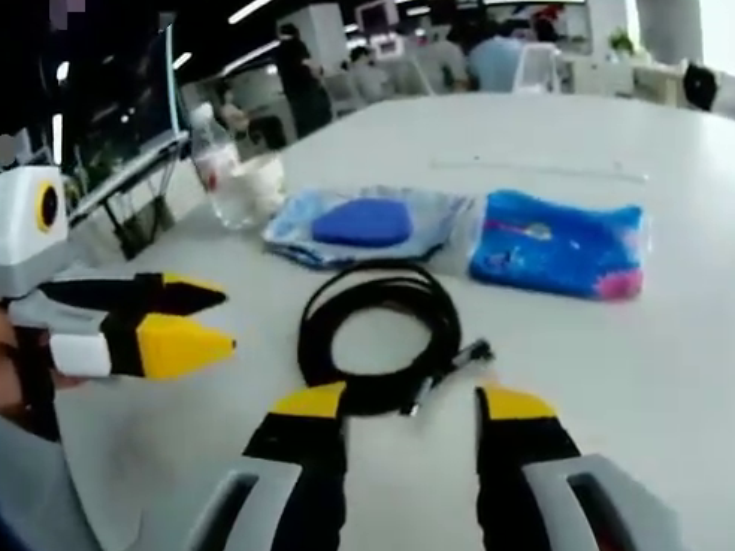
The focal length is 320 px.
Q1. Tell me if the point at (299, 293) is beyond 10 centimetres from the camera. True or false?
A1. true

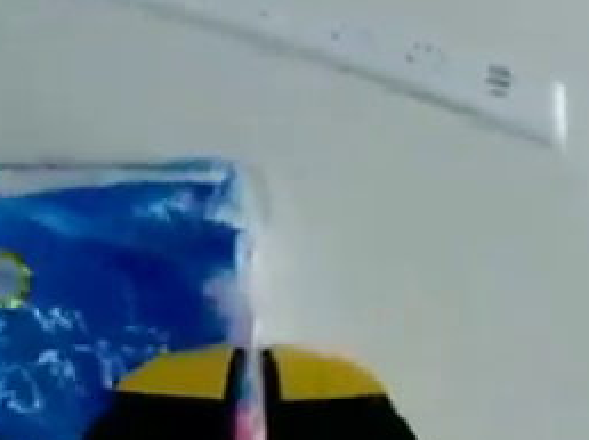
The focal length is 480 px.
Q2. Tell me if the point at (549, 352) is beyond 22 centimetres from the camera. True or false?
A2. false

